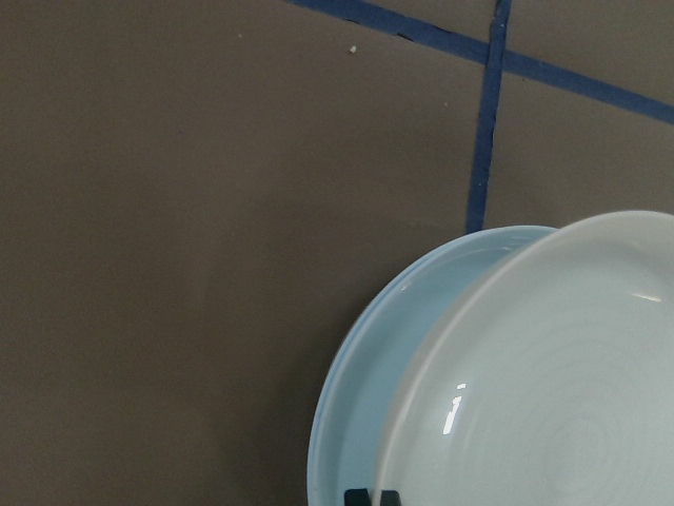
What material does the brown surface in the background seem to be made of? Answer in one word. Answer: Cardboard
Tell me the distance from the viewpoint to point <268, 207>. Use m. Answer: 0.196 m
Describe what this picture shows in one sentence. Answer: A glossy white dish overlaps a pale-blue one on a brown surface marked with crossing dark blue lines, with the dark tips of a gripper at the bottom edge.
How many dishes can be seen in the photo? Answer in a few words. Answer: Two dishes
